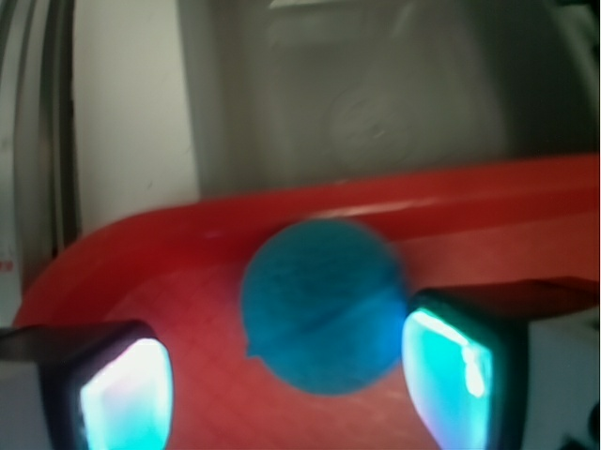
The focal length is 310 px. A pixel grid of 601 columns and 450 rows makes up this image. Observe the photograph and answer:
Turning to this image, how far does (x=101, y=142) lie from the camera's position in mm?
107

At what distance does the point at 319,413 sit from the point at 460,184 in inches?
3.29

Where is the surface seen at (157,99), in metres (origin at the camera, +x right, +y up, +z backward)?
(-0.046, 0.047, -0.110)

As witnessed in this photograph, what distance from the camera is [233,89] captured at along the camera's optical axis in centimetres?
11.2

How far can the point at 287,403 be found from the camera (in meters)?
0.094

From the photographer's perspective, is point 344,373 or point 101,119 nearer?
point 344,373

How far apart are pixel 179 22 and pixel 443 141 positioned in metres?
0.110

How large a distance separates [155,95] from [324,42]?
0.066 m

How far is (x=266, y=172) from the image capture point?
0.353 ft

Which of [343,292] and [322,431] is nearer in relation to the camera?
[343,292]

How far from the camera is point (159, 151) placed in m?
0.107

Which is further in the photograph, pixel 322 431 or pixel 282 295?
pixel 322 431

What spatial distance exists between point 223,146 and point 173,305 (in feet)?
0.184

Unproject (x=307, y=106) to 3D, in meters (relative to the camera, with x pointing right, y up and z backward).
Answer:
(0.008, 0.045, -0.112)

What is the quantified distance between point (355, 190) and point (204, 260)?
5.2cm

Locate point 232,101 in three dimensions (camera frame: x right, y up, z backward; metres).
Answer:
(-0.019, 0.046, -0.111)

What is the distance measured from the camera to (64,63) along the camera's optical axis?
0.361 ft

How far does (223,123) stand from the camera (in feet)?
0.360

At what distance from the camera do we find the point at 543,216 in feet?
0.338

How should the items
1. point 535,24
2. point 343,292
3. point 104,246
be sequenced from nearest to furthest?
point 343,292 < point 104,246 < point 535,24

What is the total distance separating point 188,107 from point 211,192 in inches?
1.31

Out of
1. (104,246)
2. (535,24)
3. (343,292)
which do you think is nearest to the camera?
(343,292)

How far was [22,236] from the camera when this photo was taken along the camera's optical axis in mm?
94
